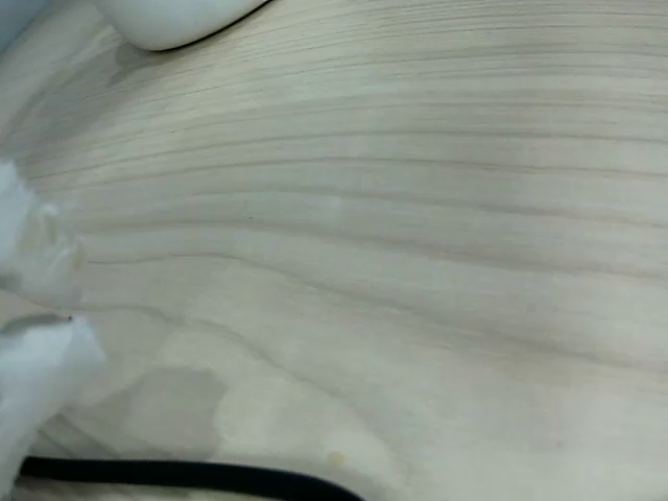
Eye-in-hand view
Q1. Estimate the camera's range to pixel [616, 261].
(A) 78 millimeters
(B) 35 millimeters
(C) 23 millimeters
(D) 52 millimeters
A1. (A)

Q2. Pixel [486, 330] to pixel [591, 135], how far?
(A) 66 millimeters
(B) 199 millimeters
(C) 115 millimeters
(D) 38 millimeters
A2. (D)

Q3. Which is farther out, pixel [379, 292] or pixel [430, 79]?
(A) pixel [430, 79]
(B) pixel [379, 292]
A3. (A)

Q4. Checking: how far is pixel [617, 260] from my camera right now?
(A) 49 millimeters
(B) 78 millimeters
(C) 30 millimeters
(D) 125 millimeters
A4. (B)

